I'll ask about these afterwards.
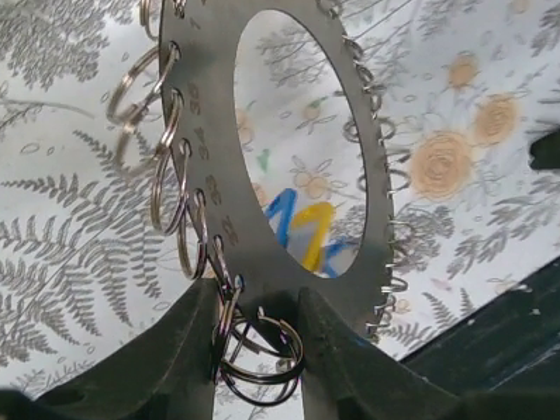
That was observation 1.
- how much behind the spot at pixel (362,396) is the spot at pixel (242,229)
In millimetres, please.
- 58 millimeters.
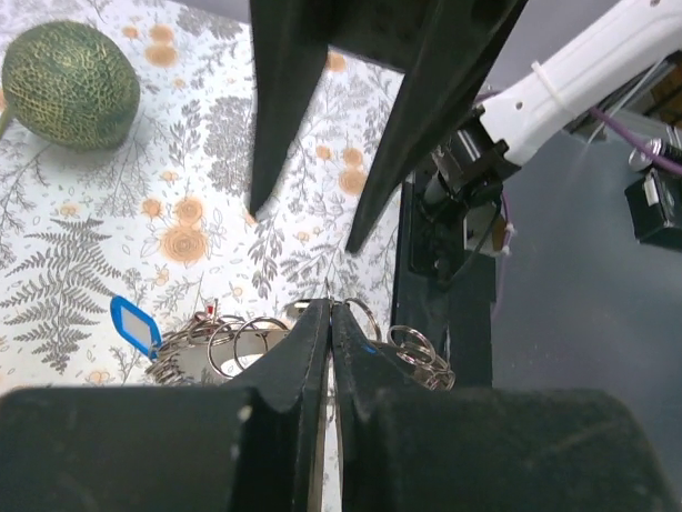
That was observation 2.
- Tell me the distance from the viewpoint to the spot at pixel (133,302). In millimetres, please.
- 420 millimeters.
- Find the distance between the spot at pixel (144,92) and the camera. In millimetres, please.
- 533 millimeters.
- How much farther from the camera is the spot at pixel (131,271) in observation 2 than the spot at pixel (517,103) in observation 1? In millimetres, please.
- 102 millimeters.
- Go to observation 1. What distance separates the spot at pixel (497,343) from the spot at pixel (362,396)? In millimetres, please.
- 353 millimeters.
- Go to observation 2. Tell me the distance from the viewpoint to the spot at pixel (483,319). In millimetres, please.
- 514 millimeters.
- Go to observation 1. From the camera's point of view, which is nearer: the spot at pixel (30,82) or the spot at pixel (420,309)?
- The spot at pixel (30,82).
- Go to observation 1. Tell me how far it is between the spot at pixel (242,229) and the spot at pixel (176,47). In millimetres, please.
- 44 millimeters.
